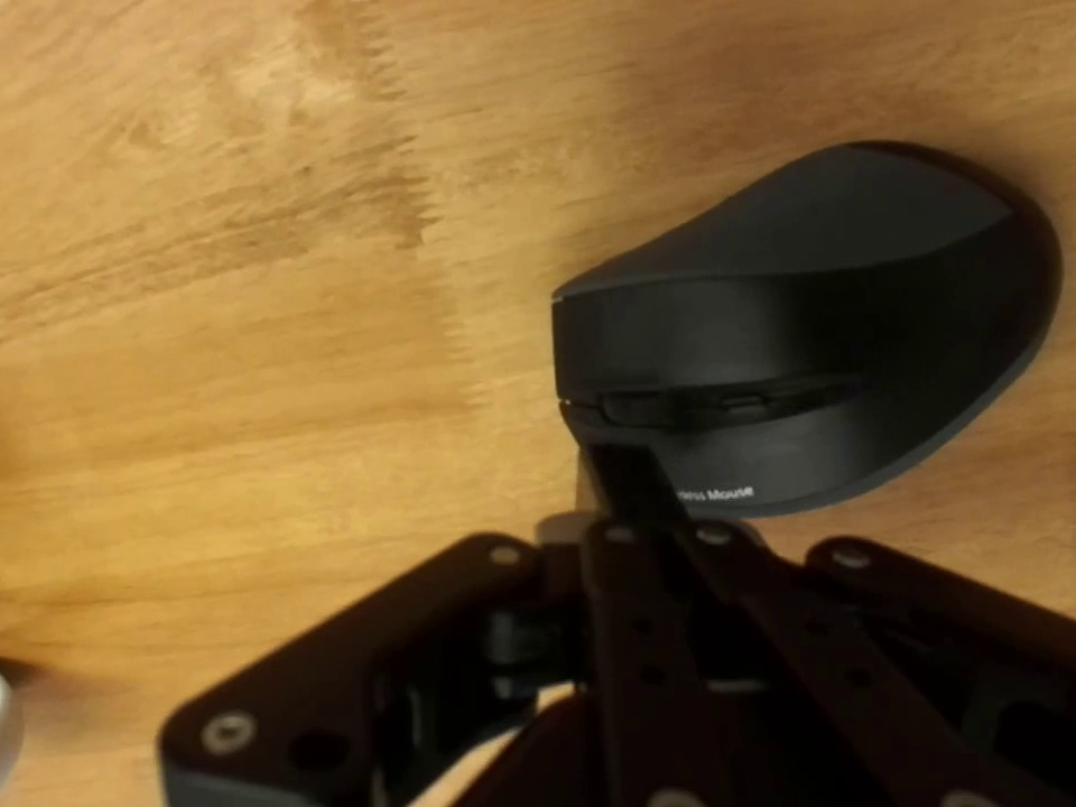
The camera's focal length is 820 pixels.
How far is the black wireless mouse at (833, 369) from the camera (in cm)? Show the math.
True size ≈ 6.6 cm
Edge pixels: (738, 193), (891, 477)
Apparent size = √((891 − 738)² + (477 − 193)²) = 323 px
Distance = focal length × true size ÷ apparent size = 820 × 6.6 ÷ 323 = 16.8 cm
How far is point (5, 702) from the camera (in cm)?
27.3
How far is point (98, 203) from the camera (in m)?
0.216
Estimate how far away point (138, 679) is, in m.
0.286
